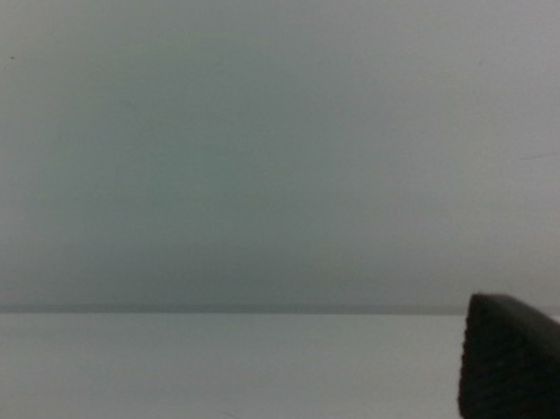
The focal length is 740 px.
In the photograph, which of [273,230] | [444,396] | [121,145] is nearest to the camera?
[444,396]

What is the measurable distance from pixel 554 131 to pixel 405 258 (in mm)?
164

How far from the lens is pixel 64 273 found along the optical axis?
657 millimetres

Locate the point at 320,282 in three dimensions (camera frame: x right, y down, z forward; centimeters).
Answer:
(3.6, 6.7, 68.7)

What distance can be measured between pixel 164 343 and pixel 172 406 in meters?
0.088

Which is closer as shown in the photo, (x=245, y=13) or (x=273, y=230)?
(x=245, y=13)

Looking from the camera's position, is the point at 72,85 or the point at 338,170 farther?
the point at 338,170

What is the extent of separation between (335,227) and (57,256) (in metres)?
0.252

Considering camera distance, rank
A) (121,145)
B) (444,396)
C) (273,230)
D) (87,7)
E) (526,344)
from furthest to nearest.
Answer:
(273,230), (121,145), (87,7), (444,396), (526,344)

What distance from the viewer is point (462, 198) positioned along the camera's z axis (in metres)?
0.677

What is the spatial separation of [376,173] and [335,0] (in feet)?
0.501

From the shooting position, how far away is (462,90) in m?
0.646

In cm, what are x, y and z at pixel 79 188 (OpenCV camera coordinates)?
(-17.6, -1.8, 63.3)

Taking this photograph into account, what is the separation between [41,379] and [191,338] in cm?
12.5

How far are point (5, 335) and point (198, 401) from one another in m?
0.179

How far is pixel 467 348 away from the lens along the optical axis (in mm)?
122

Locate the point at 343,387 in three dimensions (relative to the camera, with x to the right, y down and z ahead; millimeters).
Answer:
(44, 125, 538)

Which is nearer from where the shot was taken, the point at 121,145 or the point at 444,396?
the point at 444,396

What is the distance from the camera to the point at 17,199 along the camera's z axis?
0.630 metres

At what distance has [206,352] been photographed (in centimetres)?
57.0

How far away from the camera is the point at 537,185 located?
681 millimetres

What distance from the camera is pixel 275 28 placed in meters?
0.611

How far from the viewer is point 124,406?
0.494m
